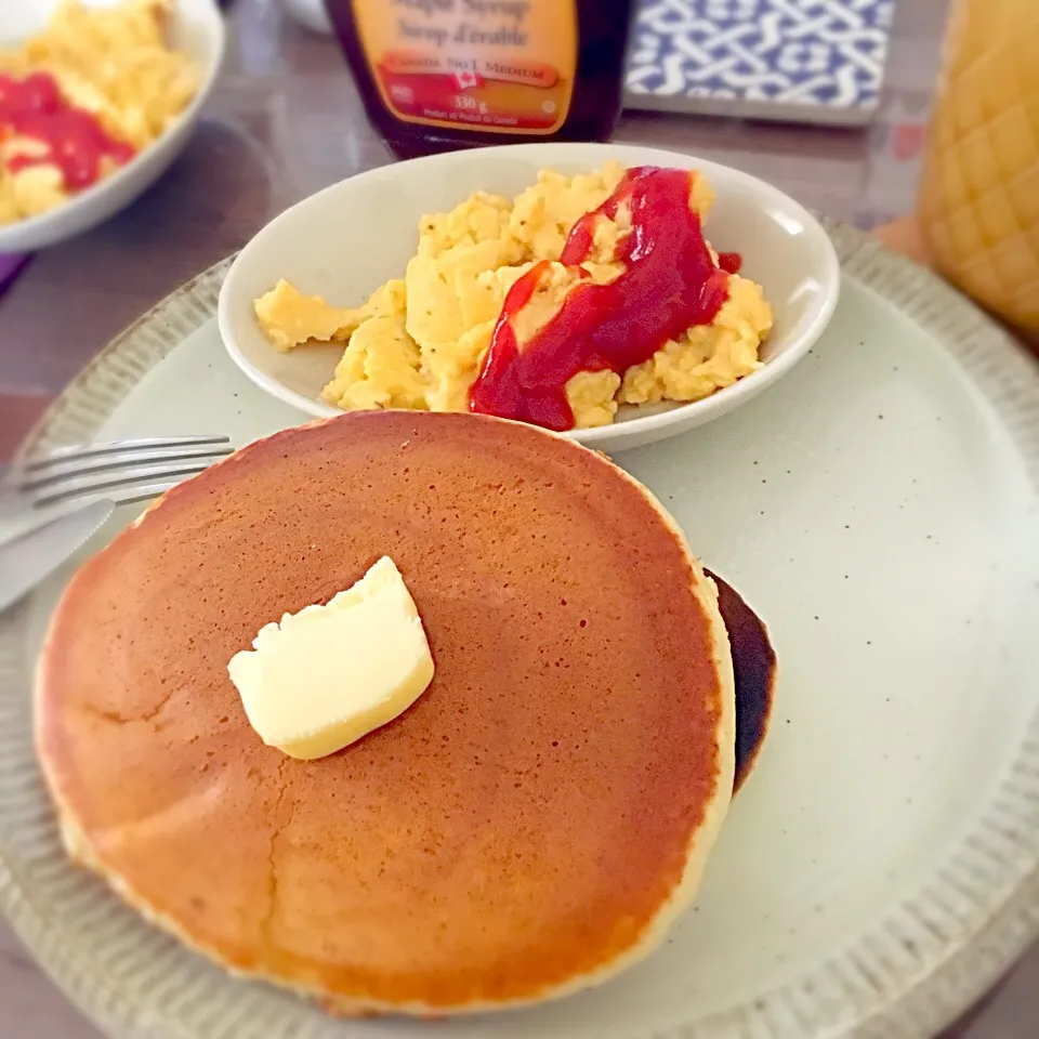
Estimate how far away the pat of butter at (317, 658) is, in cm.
21.5
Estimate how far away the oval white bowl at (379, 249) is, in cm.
31.0
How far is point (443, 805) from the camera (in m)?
0.220
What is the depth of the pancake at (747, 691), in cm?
24.5
